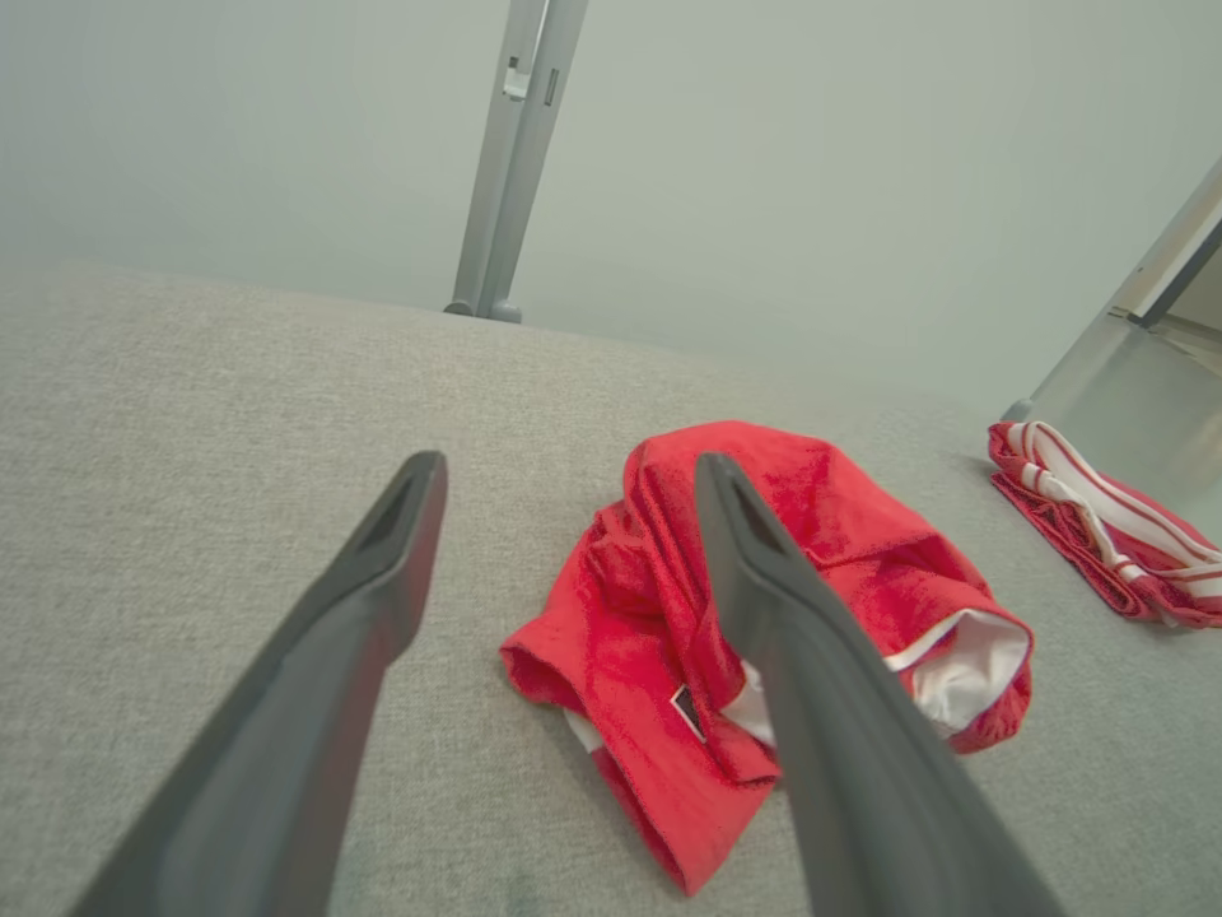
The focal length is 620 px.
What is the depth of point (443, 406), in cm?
32.8
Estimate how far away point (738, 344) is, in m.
0.890
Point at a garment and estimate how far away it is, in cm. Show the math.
Position in the image: (1158, 571)
Endpoints: (1088, 580), (1153, 501)
Span in the image = √((1153 − 1088)² + (580 − 501)²) = 102 px
Actual span ≈ 6.6 cm
Distance from the camera = focal length × actual span / span in the image = 620 × 6.6 / 102 = 40.1 cm
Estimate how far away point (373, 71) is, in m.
0.583
